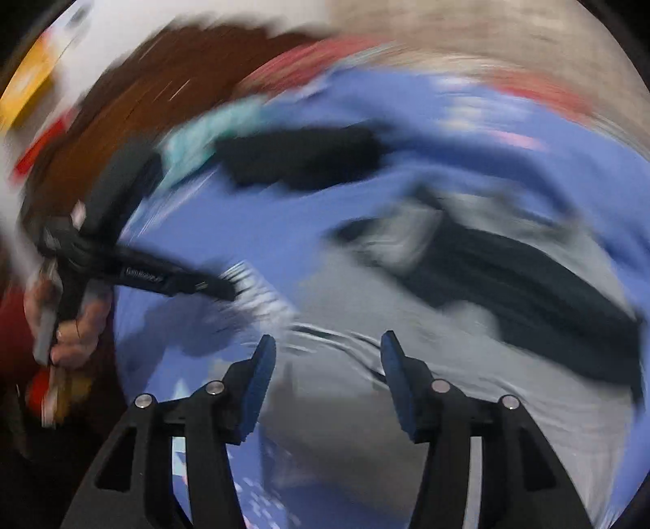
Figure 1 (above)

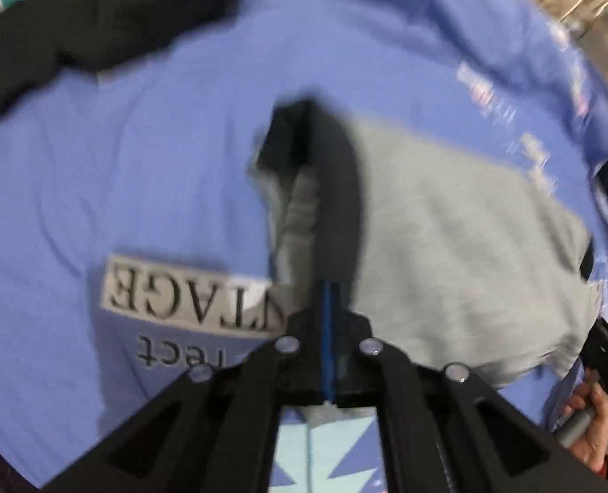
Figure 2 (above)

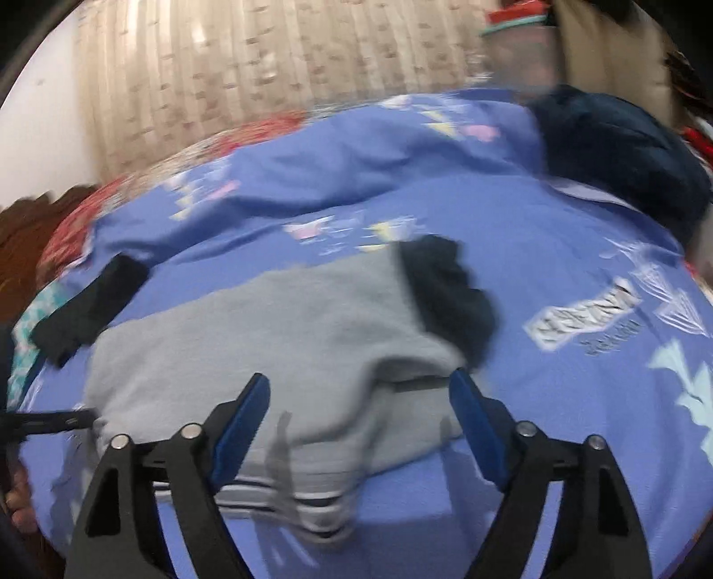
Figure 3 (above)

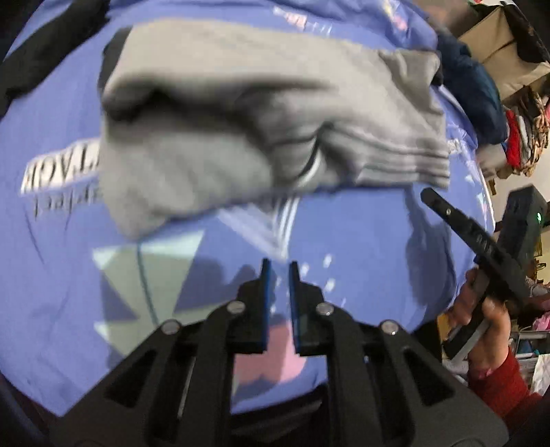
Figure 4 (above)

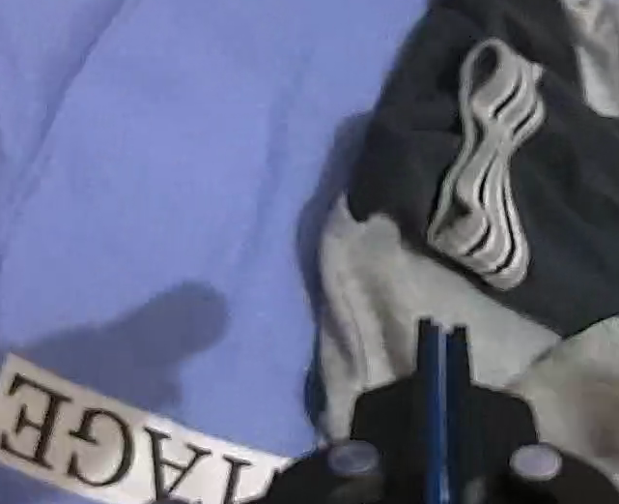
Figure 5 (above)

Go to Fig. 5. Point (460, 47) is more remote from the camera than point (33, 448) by 8 cm.
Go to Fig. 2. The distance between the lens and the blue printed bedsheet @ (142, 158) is 16 cm.
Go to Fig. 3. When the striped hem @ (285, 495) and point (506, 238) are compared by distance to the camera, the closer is the striped hem @ (285, 495).
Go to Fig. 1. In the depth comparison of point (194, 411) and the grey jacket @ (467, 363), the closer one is point (194, 411).
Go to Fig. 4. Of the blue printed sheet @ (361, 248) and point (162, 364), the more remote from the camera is the blue printed sheet @ (361, 248).
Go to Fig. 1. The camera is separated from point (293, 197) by 38 cm.
